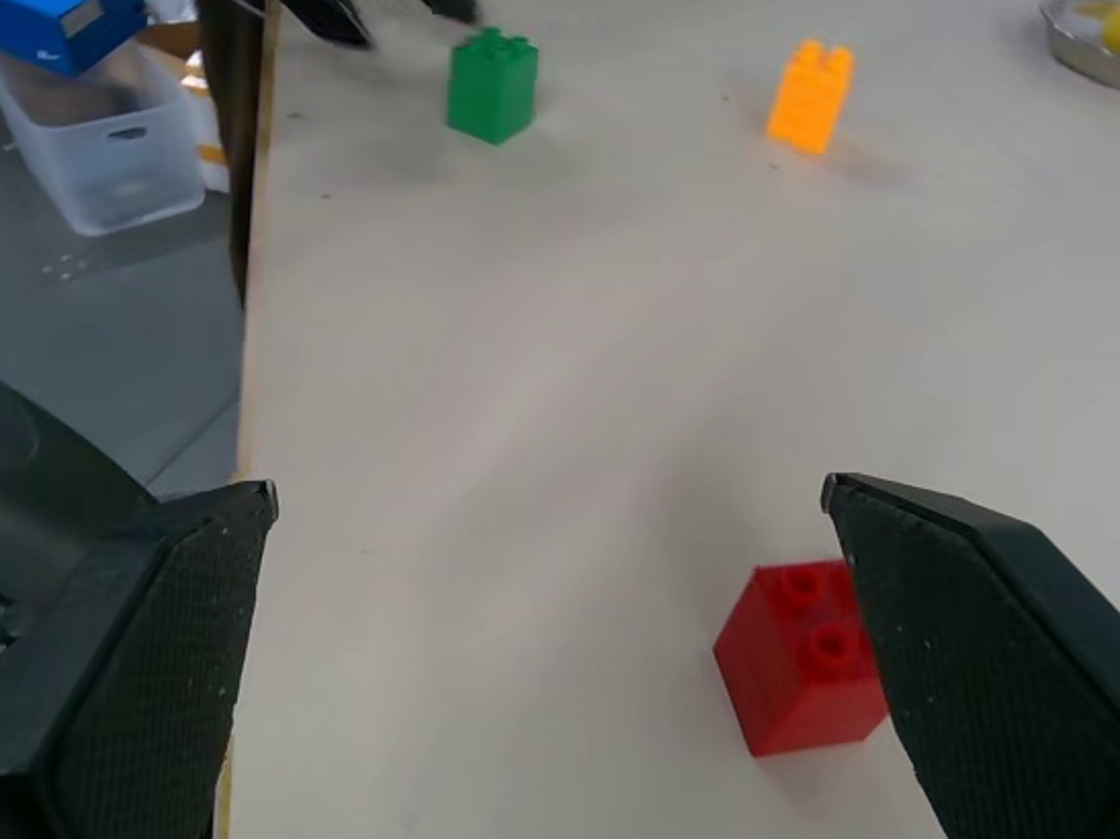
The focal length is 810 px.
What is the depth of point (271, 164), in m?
0.355
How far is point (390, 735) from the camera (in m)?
0.189
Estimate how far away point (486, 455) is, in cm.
25.2
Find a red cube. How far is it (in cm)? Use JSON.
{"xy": [809, 653], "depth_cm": 17.1}
